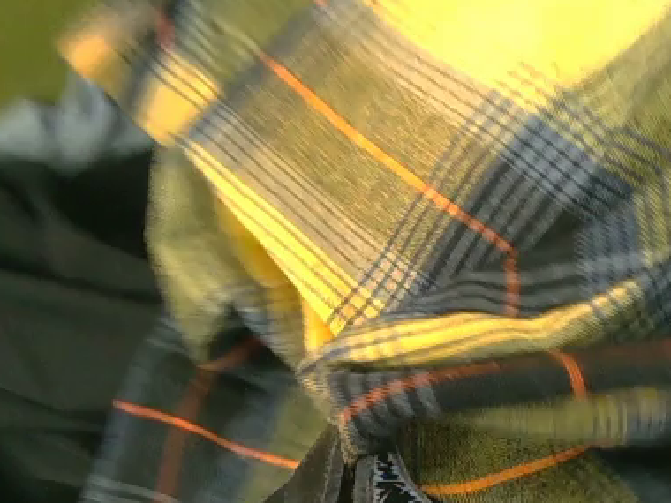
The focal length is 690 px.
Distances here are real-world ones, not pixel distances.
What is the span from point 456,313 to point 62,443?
182mm

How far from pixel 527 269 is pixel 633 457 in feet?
0.19

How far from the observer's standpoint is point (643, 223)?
118mm

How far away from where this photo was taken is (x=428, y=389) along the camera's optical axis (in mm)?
111

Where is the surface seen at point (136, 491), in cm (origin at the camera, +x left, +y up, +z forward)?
(5.7, -6.9, 19.6)

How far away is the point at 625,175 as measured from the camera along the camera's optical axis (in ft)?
0.41

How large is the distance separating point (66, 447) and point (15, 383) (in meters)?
0.03

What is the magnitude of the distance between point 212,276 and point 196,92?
0.07 m

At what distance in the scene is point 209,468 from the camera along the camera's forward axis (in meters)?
0.19

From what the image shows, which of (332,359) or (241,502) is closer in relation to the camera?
(332,359)

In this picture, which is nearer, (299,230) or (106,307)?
(299,230)

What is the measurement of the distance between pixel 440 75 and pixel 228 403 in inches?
4.44

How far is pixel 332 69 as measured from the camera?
165mm

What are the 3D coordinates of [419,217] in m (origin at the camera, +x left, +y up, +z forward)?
(-0.017, 0.007, 0.139)

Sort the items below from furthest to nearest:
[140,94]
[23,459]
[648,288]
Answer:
[23,459], [140,94], [648,288]

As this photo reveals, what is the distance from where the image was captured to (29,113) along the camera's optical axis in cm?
28.8

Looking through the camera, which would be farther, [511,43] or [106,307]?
[106,307]

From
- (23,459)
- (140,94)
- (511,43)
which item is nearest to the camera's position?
(511,43)

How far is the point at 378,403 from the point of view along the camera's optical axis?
113 millimetres

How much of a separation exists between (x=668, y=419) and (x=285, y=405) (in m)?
0.11

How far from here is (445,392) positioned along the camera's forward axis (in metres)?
0.11

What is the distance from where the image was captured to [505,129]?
0.447ft

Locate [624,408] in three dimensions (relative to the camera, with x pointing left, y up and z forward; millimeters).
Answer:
(-50, -27, 113)
